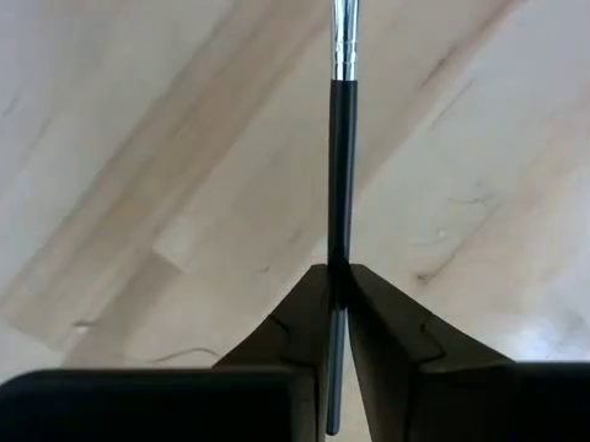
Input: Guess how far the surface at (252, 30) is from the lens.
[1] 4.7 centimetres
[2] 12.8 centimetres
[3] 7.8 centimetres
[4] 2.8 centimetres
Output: 2
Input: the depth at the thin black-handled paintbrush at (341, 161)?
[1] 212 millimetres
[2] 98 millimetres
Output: 2
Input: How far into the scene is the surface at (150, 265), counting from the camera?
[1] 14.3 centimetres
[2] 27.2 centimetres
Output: 1
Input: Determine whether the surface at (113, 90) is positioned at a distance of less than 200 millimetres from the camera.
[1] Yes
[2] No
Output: 1
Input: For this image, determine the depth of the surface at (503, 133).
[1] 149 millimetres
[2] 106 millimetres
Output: 1
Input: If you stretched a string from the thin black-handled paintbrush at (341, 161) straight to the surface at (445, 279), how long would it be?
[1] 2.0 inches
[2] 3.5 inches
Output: 2
